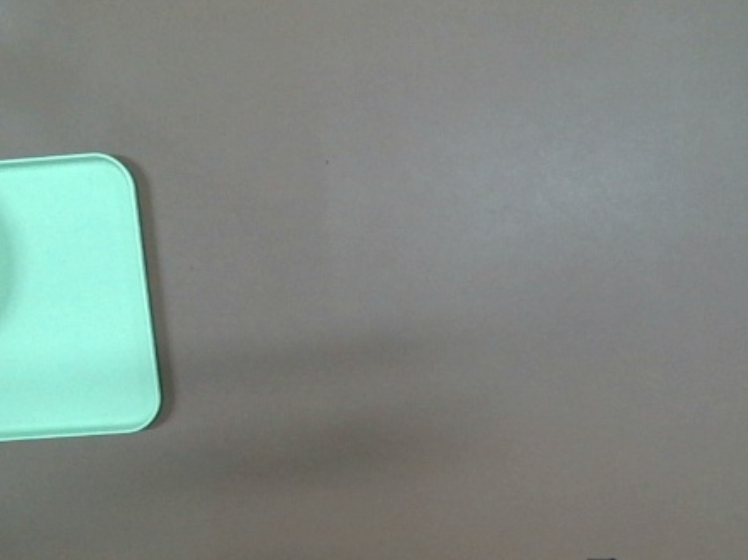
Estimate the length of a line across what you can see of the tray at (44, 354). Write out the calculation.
True size ~ 26.5 cm
Edge pixels: (8, 161), (27, 436)
Size in the image = sqrt((27 - 8)**2 + (436 - 161)**2) = 276 px
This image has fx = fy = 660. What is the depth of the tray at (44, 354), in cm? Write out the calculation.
Depth = focal length * true size / size in the image = 660 * 26.5 / 276 = 63.4 cm
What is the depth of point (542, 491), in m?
0.641
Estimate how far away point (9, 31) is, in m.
0.597
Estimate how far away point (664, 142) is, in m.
0.600
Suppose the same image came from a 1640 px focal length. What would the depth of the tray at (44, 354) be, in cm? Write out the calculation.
Depth = focal length * true size / size in the image = 1640 * 26.5 / 276 = 157.5 cm
